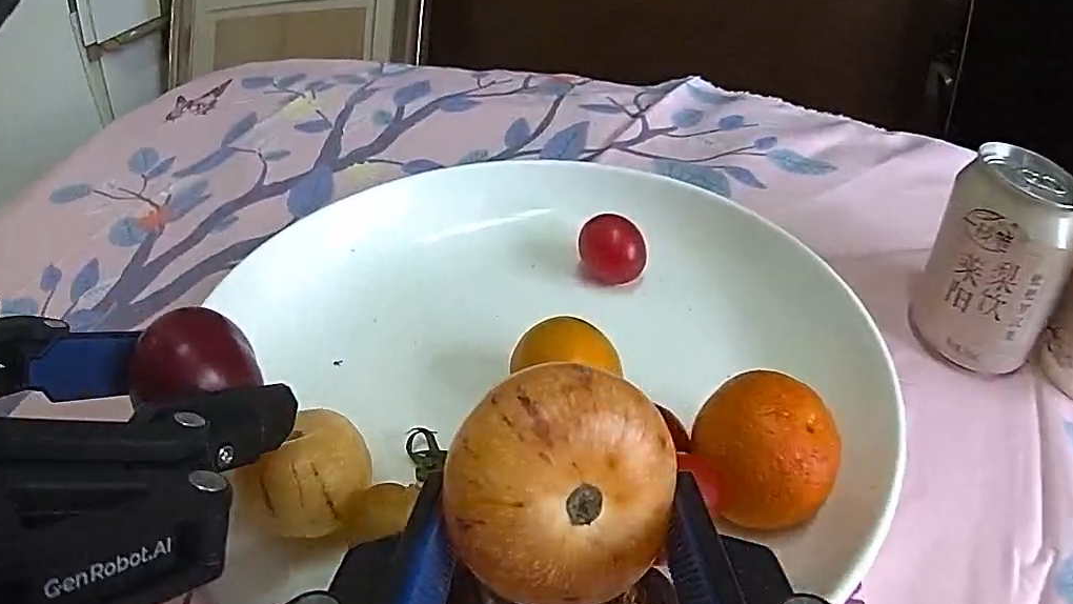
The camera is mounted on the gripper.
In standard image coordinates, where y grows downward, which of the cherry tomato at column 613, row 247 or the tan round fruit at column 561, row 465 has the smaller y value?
the cherry tomato
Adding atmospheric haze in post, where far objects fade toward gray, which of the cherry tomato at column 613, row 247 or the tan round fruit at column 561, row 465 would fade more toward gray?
the cherry tomato
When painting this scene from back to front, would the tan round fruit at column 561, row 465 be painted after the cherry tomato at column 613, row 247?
yes
